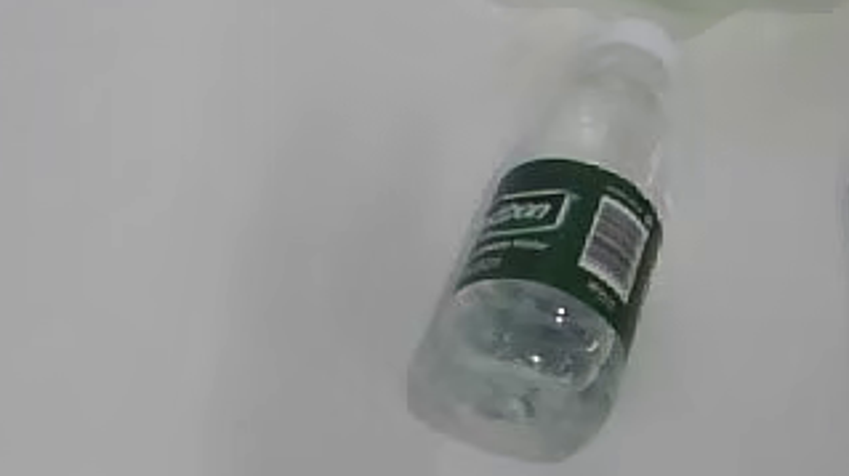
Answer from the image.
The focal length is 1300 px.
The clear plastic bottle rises 5 centimeters from the table.
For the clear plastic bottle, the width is 5 centimeters.
